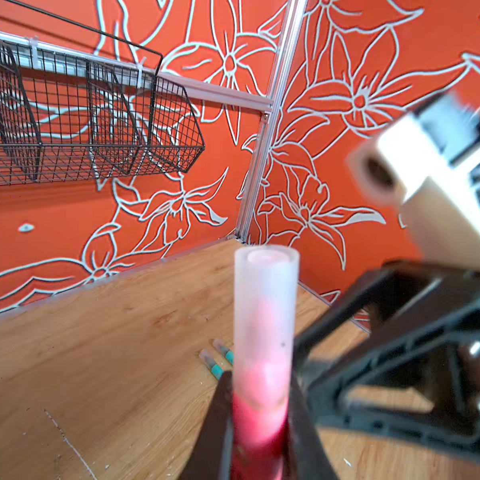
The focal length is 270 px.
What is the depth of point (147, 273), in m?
0.639
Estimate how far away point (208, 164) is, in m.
0.711
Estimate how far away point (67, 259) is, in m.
0.533
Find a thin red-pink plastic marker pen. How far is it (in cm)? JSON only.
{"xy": [265, 265], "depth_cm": 6.0}
